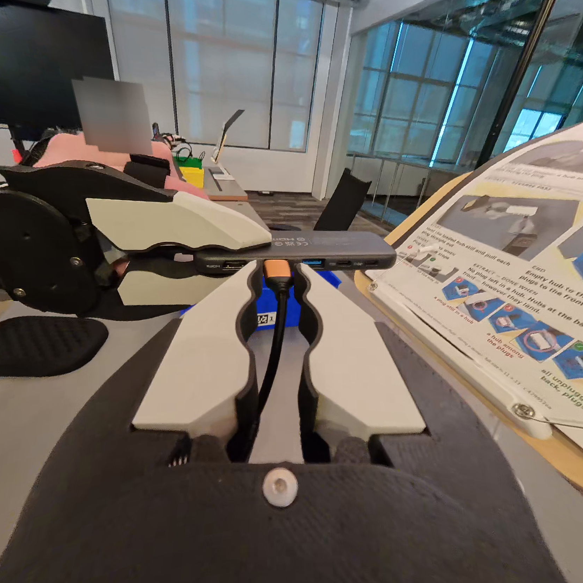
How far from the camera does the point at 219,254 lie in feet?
0.501

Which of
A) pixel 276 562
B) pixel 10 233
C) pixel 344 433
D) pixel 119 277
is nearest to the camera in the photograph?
pixel 276 562

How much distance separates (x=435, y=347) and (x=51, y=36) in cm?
400.5

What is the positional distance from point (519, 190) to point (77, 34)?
388.5 cm

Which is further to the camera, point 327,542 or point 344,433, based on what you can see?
point 344,433

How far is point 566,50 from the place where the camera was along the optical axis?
10.367 ft

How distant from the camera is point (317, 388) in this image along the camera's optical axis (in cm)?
7.2

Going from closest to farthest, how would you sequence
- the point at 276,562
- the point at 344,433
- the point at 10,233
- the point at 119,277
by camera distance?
the point at 276,562
the point at 344,433
the point at 10,233
the point at 119,277

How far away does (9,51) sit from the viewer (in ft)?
8.006

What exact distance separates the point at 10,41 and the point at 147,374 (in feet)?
13.402

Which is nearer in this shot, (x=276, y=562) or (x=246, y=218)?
(x=276, y=562)

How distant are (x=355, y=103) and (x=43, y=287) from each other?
5.723m

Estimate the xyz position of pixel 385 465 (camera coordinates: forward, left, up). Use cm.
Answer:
(5.9, -1.9, -3.6)

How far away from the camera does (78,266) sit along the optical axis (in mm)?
147

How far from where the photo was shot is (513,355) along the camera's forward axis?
251 millimetres

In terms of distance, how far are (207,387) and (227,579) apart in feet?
0.123

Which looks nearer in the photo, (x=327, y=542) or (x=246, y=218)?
(x=327, y=542)

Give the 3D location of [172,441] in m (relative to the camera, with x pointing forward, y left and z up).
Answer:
(0.059, 0.026, -0.032)

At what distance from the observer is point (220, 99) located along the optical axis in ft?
14.459

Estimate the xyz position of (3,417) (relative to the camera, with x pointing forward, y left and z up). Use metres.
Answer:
(0.336, 0.361, -0.158)

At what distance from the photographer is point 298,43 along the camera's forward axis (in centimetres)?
442.3

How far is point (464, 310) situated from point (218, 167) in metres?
3.047

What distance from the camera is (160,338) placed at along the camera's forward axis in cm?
8.5
